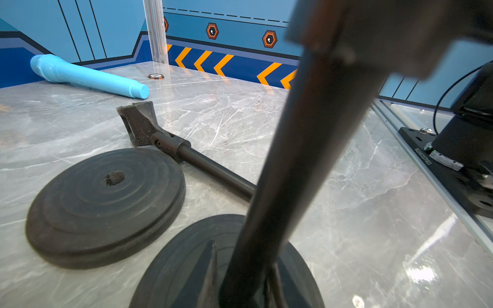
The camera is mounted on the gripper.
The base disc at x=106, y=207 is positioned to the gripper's left.
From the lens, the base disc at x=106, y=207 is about 5.0 inches away.
